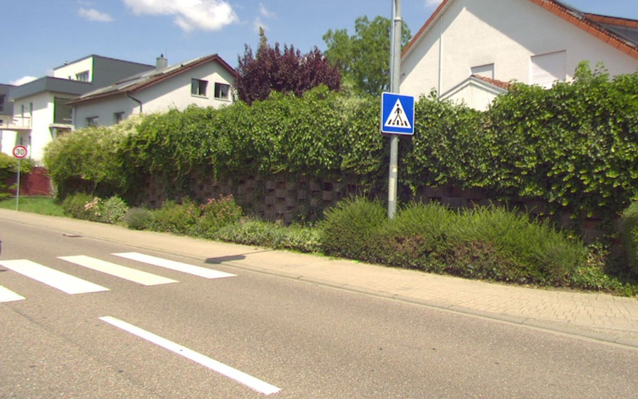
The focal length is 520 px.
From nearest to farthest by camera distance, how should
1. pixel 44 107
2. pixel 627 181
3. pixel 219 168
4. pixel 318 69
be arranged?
pixel 627 181, pixel 219 168, pixel 318 69, pixel 44 107

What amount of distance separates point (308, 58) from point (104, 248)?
9562mm

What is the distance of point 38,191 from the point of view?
31055 mm

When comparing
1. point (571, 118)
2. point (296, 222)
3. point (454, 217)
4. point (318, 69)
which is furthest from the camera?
point (318, 69)

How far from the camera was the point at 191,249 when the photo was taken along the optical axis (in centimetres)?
1247

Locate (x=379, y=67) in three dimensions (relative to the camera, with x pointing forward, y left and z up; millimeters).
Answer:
(49740, -5854, 12464)

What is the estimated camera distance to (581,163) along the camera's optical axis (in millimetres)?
7731

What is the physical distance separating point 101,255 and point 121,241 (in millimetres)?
3082

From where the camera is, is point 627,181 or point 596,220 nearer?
point 627,181

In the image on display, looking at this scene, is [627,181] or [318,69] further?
[318,69]

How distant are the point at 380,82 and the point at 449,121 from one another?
1696 inches

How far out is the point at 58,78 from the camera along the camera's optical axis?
6553cm

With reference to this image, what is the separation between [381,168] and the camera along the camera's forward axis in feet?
35.6

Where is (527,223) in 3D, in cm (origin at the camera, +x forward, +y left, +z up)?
(811, -335, -37)

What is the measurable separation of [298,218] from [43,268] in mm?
5596

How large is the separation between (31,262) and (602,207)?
992cm

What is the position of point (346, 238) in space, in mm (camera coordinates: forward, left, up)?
(10298, -552, -746)

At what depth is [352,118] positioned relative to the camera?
11268mm

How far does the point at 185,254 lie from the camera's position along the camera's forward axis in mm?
11717

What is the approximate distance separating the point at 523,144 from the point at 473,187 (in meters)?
1.29

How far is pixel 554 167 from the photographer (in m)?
8.06

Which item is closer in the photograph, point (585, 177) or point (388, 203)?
point (585, 177)

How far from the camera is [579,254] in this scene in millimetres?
7629
